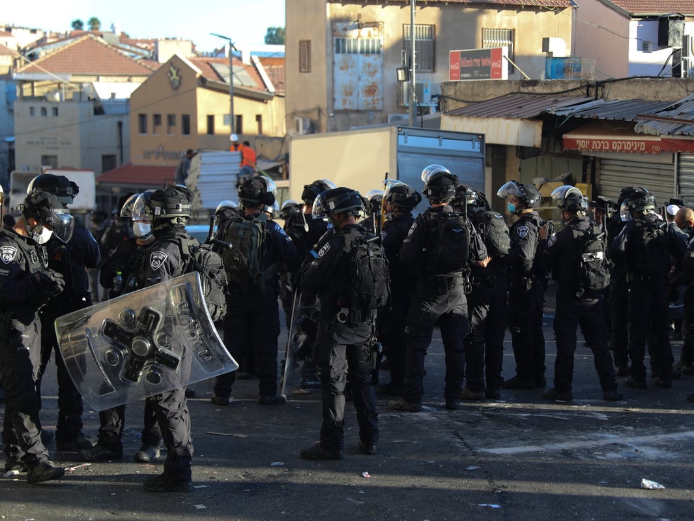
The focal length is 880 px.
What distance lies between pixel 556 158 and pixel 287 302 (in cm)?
1022

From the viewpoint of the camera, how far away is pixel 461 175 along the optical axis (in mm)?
15568

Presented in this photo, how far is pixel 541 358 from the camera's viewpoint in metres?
8.70

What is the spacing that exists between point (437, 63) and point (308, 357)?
30254 mm

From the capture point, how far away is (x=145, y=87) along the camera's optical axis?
169ft

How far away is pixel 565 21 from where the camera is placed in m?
37.6

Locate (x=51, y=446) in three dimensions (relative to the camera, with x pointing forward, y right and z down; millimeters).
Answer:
(6588, -2210, 1392)

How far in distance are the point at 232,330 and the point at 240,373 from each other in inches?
58.2

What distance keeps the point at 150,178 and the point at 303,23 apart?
642 inches

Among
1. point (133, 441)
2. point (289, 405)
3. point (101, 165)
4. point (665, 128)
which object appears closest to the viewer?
point (133, 441)

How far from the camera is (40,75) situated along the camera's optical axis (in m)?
60.7

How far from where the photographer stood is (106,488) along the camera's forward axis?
565 centimetres

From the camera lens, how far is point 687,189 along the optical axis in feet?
47.6

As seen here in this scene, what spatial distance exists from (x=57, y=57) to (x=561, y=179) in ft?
174

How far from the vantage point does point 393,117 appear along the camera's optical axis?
3304 centimetres

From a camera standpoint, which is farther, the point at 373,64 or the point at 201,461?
the point at 373,64

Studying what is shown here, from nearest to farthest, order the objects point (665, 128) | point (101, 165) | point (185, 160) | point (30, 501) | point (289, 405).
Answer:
1. point (30, 501)
2. point (289, 405)
3. point (665, 128)
4. point (185, 160)
5. point (101, 165)

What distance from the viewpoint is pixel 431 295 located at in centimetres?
737

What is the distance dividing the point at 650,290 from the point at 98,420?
5198 millimetres

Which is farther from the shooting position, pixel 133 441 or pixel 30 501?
pixel 133 441

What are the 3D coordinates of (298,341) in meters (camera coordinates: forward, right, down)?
(7.73, -0.42, 0.71)

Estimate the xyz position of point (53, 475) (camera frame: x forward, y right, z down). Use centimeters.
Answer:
(571, -190, 139)

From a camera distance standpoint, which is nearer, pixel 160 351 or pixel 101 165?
pixel 160 351
